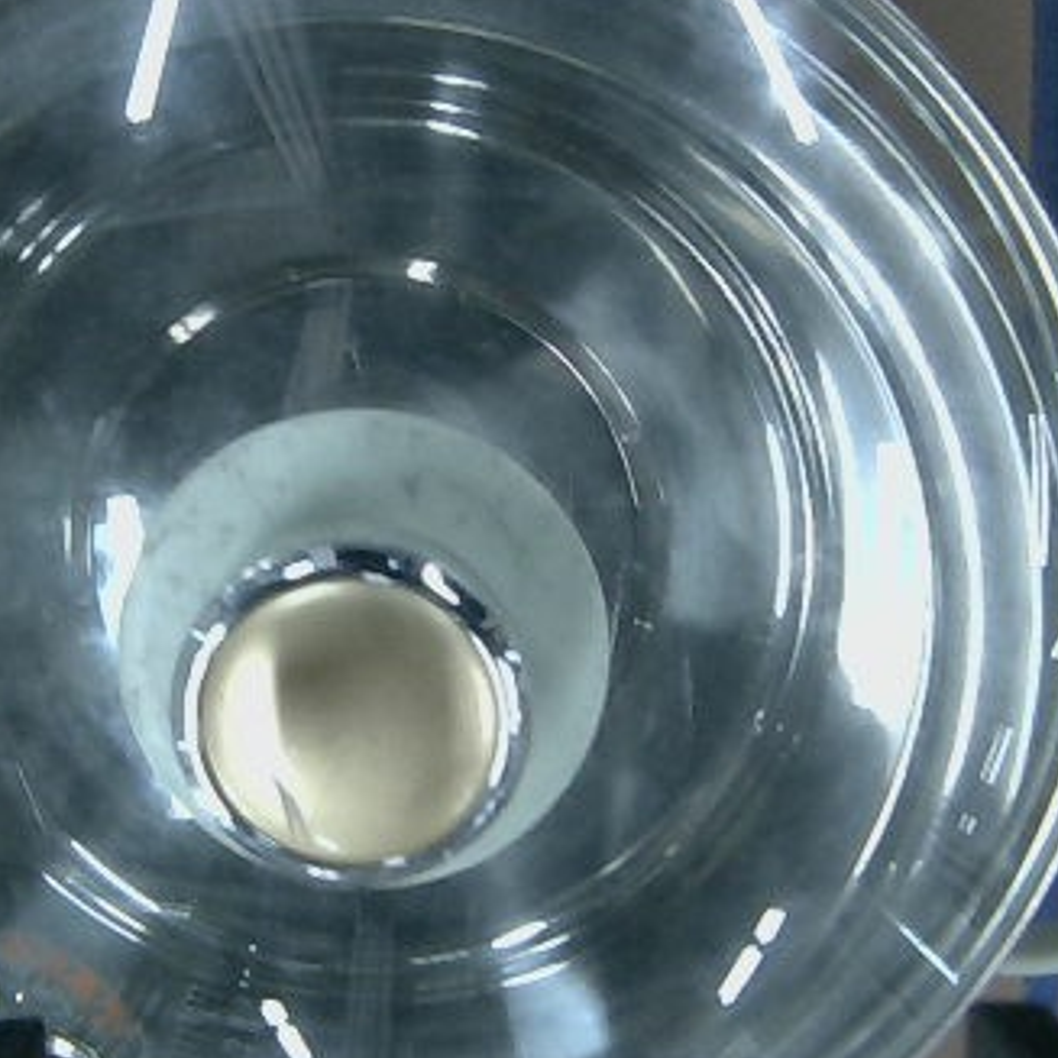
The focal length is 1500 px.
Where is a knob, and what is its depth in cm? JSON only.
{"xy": [351, 729], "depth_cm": 18.3}
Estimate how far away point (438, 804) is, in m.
0.185
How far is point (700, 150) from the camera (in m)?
0.259
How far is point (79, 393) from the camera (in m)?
0.322
